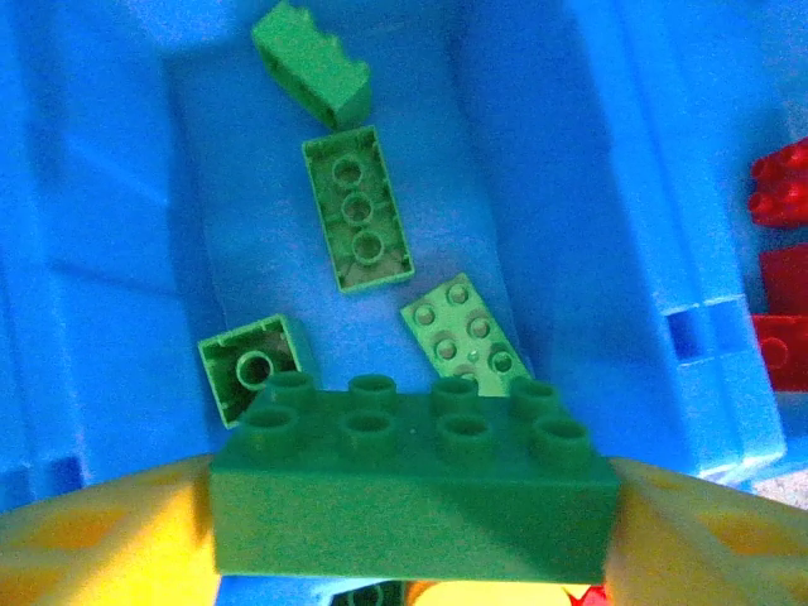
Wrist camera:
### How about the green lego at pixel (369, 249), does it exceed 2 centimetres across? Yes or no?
Yes

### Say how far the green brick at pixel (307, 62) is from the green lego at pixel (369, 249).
About 7.8 centimetres.

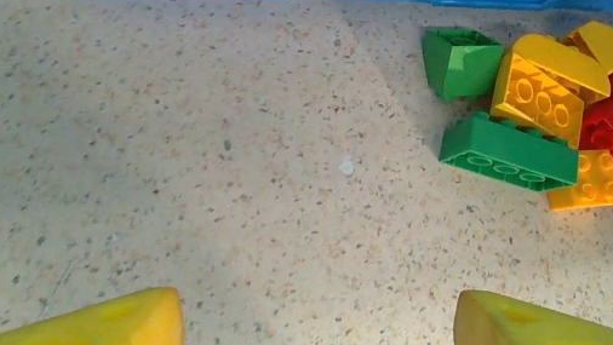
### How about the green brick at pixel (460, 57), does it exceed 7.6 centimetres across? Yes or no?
No

